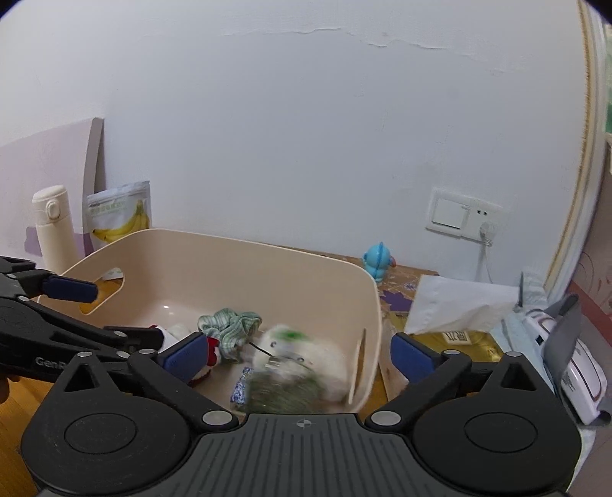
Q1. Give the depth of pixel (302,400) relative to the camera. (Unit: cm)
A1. 22cm

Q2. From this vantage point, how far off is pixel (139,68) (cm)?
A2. 45cm

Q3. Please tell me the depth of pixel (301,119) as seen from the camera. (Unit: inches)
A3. 19in

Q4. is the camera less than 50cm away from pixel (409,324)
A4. Yes

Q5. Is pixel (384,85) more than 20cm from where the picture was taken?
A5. Yes

